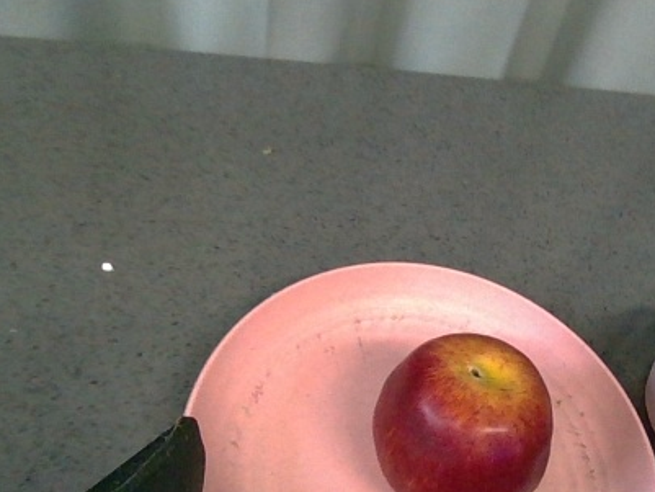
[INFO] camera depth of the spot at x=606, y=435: 31.0 cm.
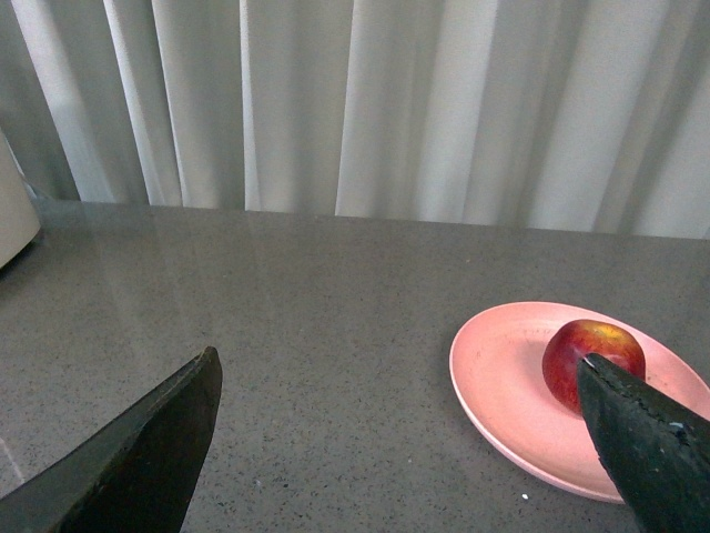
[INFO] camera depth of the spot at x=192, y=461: 8.7 cm.
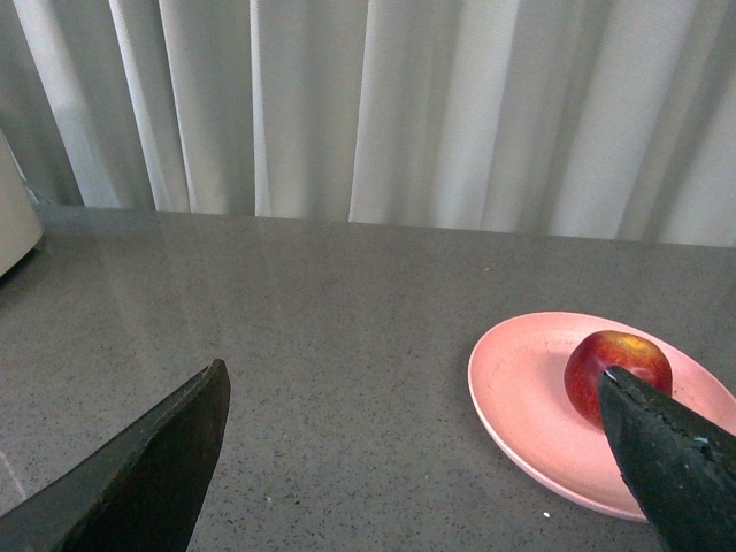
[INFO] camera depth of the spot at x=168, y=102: 66.6 cm.
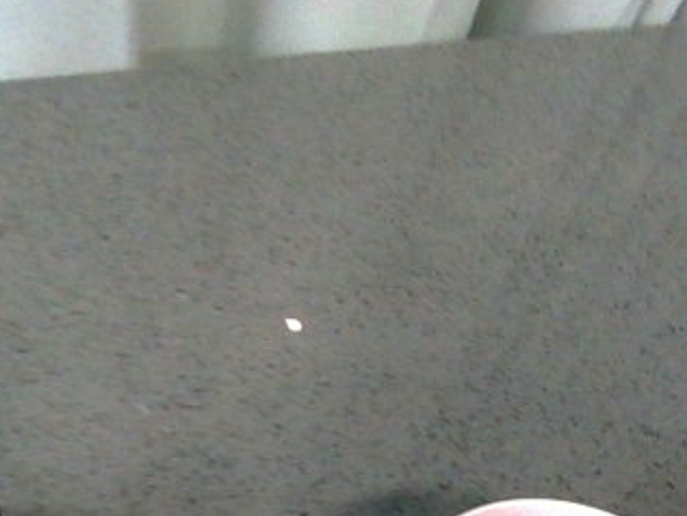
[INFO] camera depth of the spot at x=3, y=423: 29.2 cm.
